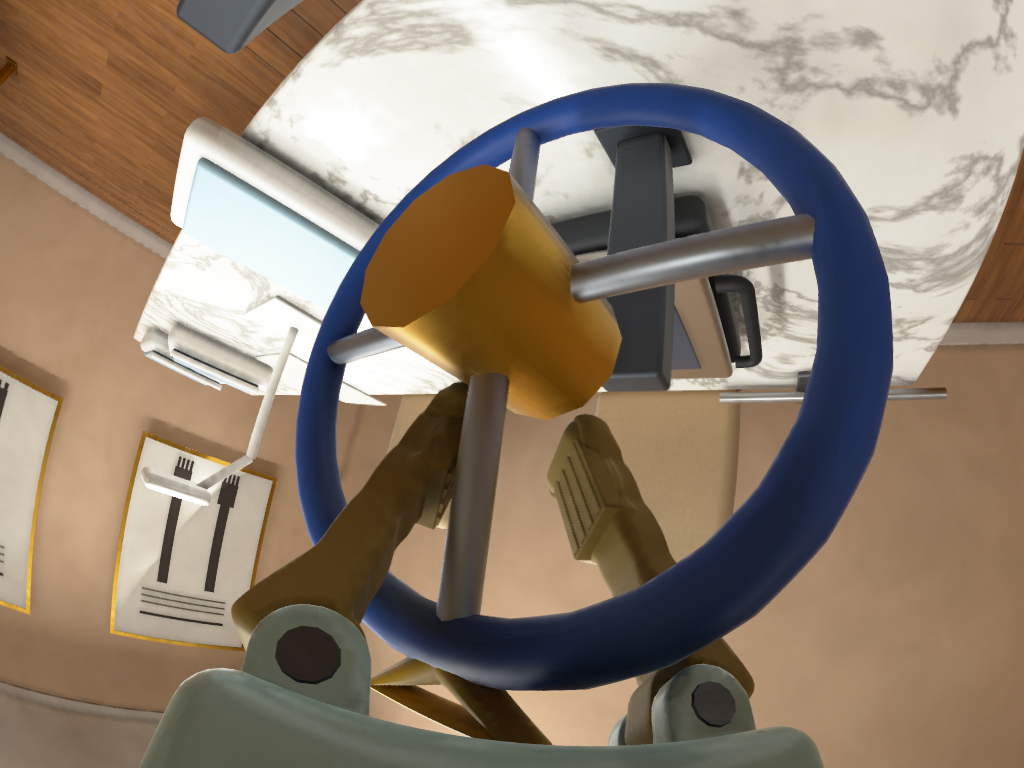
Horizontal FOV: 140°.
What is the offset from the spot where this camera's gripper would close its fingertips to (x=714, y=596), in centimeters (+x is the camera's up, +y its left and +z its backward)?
(-1.4, -2.8, 8.2)

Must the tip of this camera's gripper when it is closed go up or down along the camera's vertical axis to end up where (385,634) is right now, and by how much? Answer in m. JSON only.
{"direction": "down", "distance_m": 0.041}

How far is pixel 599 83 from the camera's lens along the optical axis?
0.731ft

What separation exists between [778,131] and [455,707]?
156 millimetres

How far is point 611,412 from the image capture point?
51.67 inches

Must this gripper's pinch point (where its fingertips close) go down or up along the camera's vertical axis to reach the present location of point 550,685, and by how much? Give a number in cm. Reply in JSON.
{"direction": "down", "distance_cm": 3.6}

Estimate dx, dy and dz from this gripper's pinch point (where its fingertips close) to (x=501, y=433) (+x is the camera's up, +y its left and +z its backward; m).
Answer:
(0.006, 0.005, 0.036)

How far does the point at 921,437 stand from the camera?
3.671 ft

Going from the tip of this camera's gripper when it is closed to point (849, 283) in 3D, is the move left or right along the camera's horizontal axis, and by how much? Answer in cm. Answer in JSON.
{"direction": "right", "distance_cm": 5.8}

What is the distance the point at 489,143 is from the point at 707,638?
0.17 metres

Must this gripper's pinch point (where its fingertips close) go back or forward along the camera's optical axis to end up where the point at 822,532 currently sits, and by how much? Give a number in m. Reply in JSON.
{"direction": "back", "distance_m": 0.086}

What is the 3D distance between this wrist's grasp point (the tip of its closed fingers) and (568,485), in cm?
2.3

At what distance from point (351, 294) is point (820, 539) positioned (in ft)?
0.56

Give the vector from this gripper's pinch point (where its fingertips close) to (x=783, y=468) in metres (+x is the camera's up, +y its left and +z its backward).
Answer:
(0.005, -0.041, 0.079)

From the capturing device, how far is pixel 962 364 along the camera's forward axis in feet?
3.48

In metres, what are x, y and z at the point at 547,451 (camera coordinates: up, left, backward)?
(-0.349, -0.184, -2.142)

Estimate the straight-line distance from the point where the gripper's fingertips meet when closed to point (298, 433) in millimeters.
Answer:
80

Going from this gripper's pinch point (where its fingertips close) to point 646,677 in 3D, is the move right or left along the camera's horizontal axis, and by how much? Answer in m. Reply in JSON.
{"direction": "right", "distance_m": 0.025}

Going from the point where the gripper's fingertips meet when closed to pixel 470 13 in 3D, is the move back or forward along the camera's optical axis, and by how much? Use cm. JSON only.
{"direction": "forward", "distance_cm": 5.2}

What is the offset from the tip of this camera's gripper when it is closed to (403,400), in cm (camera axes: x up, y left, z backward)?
(-6.0, 51.3, -178.9)
